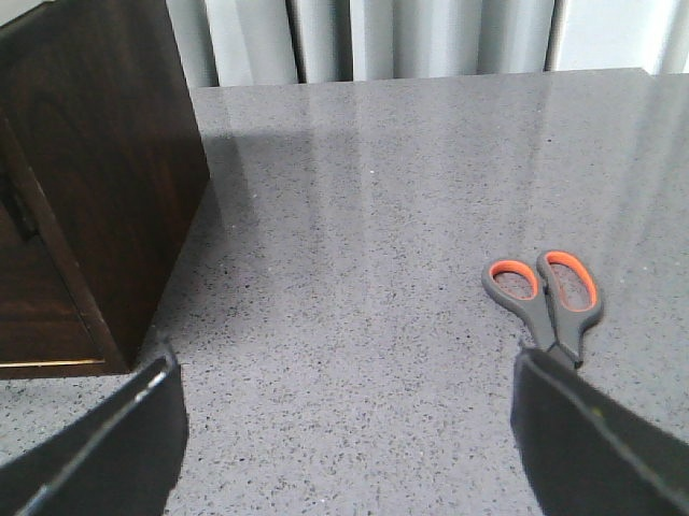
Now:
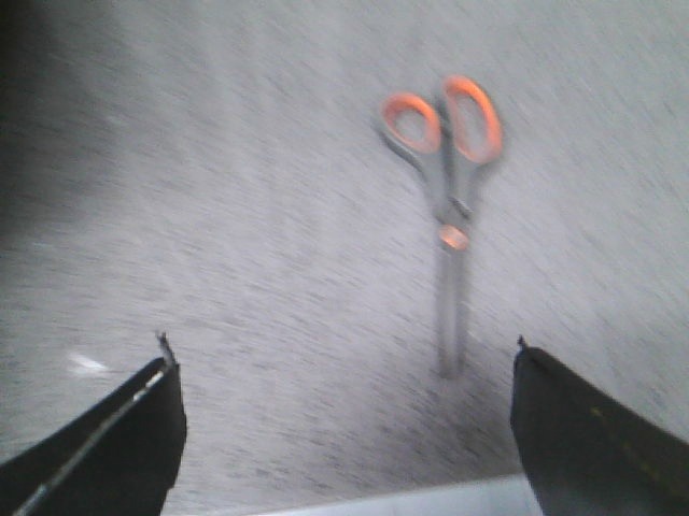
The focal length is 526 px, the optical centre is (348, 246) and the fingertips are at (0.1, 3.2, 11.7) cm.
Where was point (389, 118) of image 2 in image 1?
[492, 277]
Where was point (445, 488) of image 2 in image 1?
out of view
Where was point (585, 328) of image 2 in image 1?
out of view
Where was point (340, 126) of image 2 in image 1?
[449, 281]
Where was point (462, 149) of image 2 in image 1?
[562, 302]
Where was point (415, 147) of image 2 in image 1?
[516, 297]
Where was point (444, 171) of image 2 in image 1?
[546, 318]
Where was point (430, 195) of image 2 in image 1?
[531, 336]
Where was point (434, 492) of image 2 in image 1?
out of view
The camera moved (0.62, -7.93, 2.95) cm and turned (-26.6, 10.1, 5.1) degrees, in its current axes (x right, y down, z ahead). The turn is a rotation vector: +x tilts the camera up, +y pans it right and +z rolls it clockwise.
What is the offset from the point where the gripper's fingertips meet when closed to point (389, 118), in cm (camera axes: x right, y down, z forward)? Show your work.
Same point in image 1: (492, 277)
Lens distortion: small
With the camera's turn undone = (492, 277) rotated by (26.6, -10.1, -5.1) degrees = (394, 13)
Parallax in y = 13 - 118 = -105 px
Pixels from centre = 13 - 246 = -233 px
Depth = (focal length · move down - pixels from centre · move ahead) / parallax = (526 · (-7.93) - (-233) · 2.95) / (-105) = (-4171.18 - (-687.35)) / (-105) = -3483.83 / (-105) = 33.2 cm
Right of the camera = (x - centre x) · depth / focal length = (389 - 348) · 33.2 / 526 = 2.6 cm
Down from the camera = (y - centre y) · depth / focal length = (118 - 246) · 33.2 / 526 = -8.1 cm
Offset = (right, down, depth) - fingertips = (2.6, -8.1, 33.2) - (0.1, 3.2, 11.7) = (2.5, -11.3, 21.5) cm
Between the fingers? no
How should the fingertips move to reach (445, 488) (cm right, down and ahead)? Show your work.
Same point in image 1: out of view, so can't triangulate
Depth by eye ≈ 25.2 cm
Right of the camera = (x - centre x) · depth / focal length = (445 - 348) · 25.2 / 526 = 4.6 cm
Down from the camera = (y - centre y) · depth / focal length = (488 - 246) · 25.2 / 526 = 11.6 cm
Offset = (right, down, depth) - fingertips = (4.6, 11.6, 25.2) - (0.1, 3.2, 11.7) = (4.5, 8.4, 13.5) cm
Between the fingers? no
